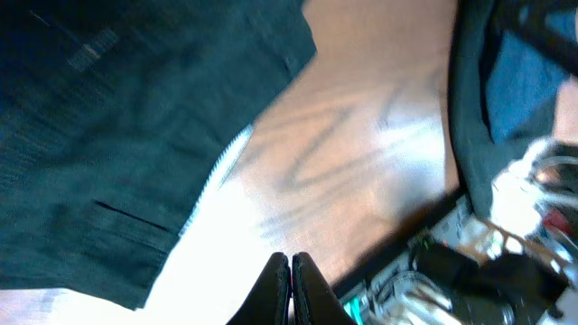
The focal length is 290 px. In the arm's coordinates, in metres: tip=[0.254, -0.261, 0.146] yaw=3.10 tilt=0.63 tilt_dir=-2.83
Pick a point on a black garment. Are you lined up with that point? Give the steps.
Black garment: pixel (139, 79)
Going straight down, the gripper lands at: (176, 169)
Gap right in the picture: about -0.017 m
Gap up in the picture: about 0.060 m
Picture right, in the arm's axes = (cos(yaw), sin(yaw)) = (cos(3.10), sin(3.10)) = (-0.999, 0.042)
Picture up, in the arm's axes = (-sin(yaw), cos(yaw)) = (-0.042, -0.999)
Move = gap right * picture right + gap up * picture up = -0.017 * (-0.999, 0.042) + 0.060 * (-0.042, -0.999) = (0.014, -0.061) m
New position = tip + move = (0.254, -0.261) + (0.014, -0.061) = (0.268, -0.322) m
Distance to move = sqrt(0.014^2 + (-0.061)^2) = 0.063 m
Lined up (within 0.02 m)? 0.063 >= 0.02, so no
